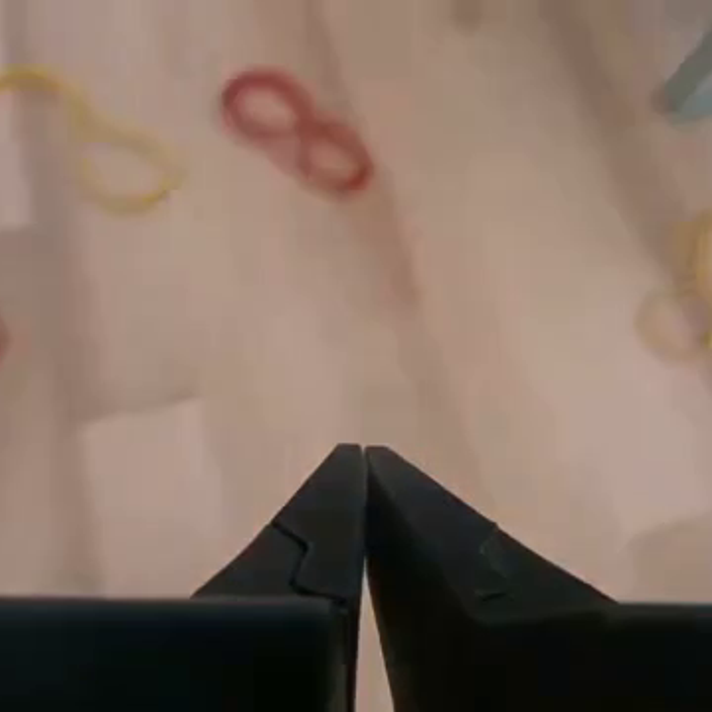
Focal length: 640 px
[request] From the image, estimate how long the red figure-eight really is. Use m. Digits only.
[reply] 0.075
